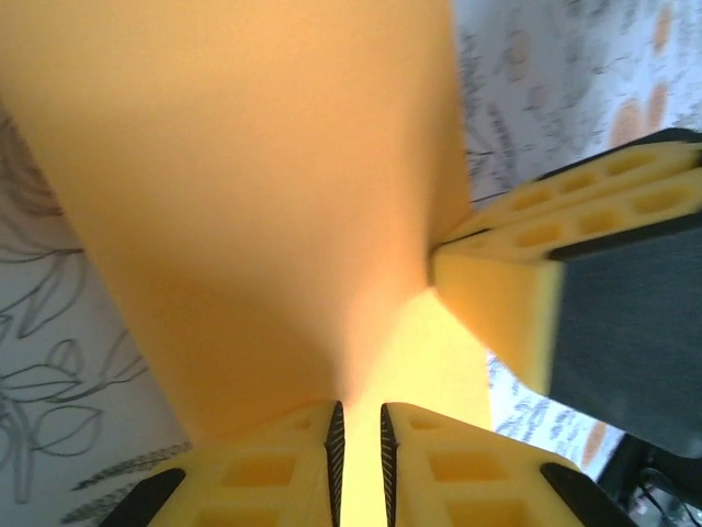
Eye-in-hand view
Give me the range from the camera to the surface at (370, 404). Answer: ~11.7 centimeters
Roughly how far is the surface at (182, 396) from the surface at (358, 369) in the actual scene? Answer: ~4.5 centimeters
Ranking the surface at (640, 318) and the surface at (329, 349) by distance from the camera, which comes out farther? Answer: The surface at (329, 349)
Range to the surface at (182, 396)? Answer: ~7.9 centimeters
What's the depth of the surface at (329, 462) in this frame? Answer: ~7.5 centimeters
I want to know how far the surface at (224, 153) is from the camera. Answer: ~7.4 centimeters
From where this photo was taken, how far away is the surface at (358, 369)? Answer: ~11.0 centimeters
